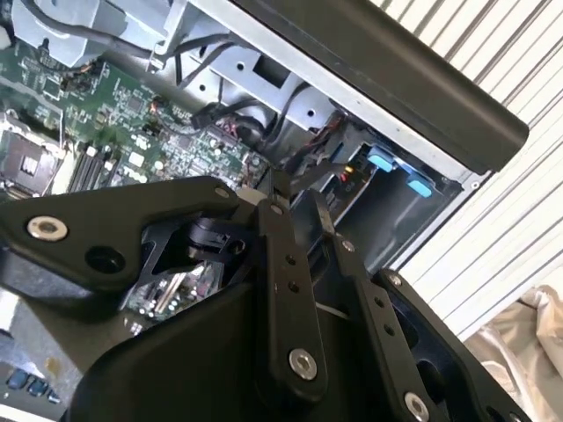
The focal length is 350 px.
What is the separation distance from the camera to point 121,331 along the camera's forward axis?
67 millimetres

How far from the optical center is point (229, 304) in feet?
0.257

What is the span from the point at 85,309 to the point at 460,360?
8.8cm

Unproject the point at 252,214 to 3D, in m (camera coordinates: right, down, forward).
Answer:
(-0.009, 0.001, 0.115)

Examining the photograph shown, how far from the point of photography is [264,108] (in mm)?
346

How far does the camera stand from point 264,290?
0.080 m

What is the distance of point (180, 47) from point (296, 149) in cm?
17.1

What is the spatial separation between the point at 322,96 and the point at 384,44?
0.269 ft

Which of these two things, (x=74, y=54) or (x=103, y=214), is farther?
(x=74, y=54)

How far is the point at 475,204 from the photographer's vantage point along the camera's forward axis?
1.321 ft

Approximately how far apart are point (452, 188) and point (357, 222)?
10.3cm

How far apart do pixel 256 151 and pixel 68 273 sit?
0.309 m

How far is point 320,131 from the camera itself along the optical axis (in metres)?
0.270

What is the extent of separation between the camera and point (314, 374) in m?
0.063

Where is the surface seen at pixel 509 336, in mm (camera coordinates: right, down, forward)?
(483, 265, 724)

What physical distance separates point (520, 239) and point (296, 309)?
453 millimetres

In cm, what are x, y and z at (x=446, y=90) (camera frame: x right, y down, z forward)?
(8.9, -6.4, 18.5)

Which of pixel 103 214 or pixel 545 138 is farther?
pixel 545 138

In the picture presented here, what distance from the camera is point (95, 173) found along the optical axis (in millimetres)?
361

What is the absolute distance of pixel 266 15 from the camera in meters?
0.170

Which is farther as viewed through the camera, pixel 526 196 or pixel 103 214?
pixel 526 196

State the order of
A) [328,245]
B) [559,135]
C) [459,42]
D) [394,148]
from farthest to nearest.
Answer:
[559,135], [459,42], [394,148], [328,245]

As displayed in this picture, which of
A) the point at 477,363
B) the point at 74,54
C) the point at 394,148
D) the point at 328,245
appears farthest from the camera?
the point at 74,54
